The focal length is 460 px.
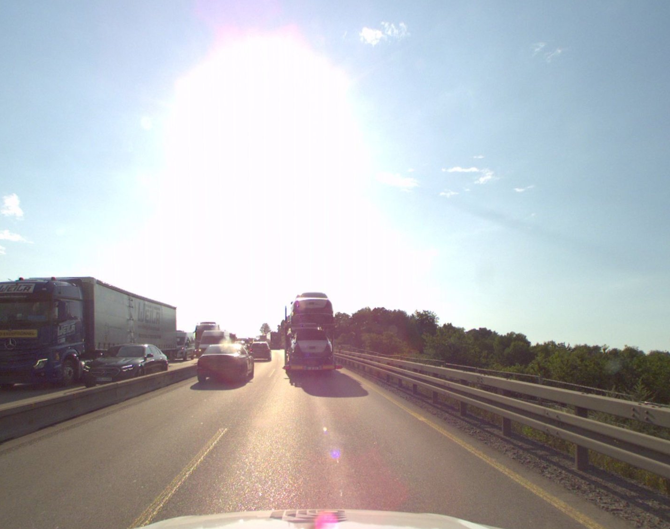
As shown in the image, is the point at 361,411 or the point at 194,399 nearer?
the point at 361,411

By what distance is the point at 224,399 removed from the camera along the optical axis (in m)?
11.5

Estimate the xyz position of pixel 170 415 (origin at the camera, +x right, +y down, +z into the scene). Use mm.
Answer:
(-3466, 3087, 8971)

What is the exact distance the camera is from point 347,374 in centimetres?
2067

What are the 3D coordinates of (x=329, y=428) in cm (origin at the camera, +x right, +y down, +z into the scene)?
(-12, 280, 760)

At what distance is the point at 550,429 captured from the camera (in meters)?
5.46

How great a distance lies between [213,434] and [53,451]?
231cm

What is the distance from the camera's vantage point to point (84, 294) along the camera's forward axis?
56.2ft

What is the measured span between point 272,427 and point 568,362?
33.8 meters

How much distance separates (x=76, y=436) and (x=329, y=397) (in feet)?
21.7

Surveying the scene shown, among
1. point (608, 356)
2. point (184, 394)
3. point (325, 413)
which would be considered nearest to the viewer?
point (325, 413)

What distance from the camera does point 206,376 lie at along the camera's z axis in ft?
50.3

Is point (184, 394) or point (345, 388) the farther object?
point (345, 388)

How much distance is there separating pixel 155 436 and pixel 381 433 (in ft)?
11.9

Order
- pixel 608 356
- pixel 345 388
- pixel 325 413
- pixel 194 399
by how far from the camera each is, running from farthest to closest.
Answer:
1. pixel 608 356
2. pixel 345 388
3. pixel 194 399
4. pixel 325 413

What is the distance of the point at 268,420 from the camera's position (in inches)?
332

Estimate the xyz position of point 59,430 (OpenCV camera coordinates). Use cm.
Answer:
(-477, 280, 722)

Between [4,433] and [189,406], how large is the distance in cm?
437

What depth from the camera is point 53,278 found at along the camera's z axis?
15.7 metres

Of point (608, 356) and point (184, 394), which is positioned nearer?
point (184, 394)

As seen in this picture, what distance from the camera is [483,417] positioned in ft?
29.9

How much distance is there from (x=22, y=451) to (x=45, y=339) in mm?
9515

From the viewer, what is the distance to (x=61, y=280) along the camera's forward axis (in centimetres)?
1590
